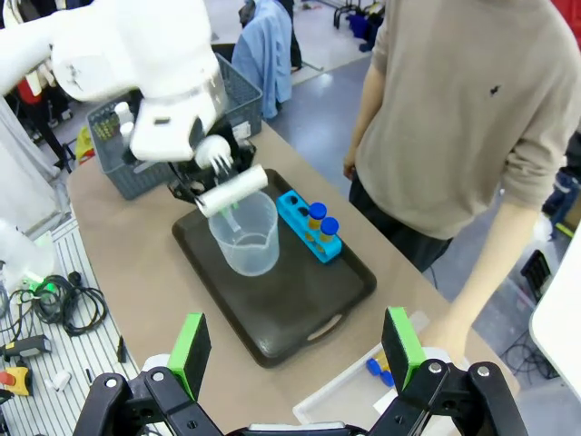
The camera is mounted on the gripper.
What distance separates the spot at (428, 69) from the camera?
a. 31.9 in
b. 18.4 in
b
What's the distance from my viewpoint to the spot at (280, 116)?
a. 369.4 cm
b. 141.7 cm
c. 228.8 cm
c
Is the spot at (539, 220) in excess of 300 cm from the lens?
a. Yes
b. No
b
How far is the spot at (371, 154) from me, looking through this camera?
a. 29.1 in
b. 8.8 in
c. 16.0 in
a
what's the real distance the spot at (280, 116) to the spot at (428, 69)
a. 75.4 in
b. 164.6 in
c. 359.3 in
a
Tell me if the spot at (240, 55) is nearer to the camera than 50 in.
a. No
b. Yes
a
